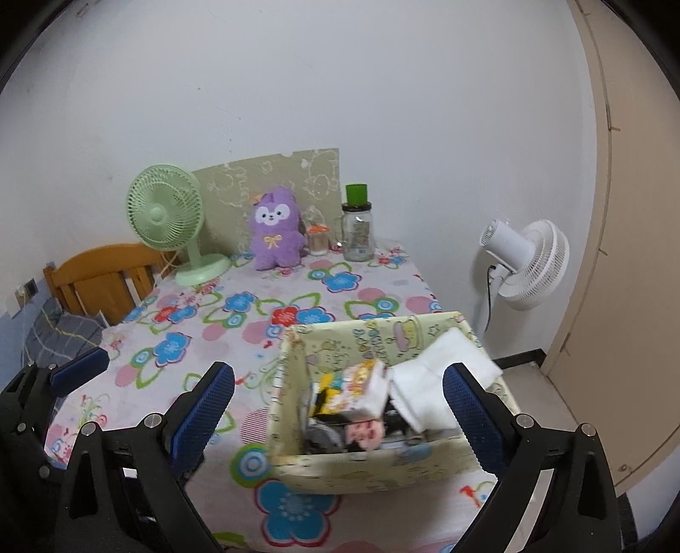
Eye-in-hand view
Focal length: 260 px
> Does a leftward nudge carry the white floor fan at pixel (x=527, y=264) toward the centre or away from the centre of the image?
Toward the centre
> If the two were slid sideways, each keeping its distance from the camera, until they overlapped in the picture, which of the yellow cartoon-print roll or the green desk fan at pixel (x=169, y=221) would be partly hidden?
The green desk fan
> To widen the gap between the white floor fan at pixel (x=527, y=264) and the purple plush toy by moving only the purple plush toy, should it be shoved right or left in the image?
Left
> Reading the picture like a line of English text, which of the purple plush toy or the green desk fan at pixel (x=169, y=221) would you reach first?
The green desk fan
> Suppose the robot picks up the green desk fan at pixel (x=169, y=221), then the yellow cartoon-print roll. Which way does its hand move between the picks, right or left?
Right
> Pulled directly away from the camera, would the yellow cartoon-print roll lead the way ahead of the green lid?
No
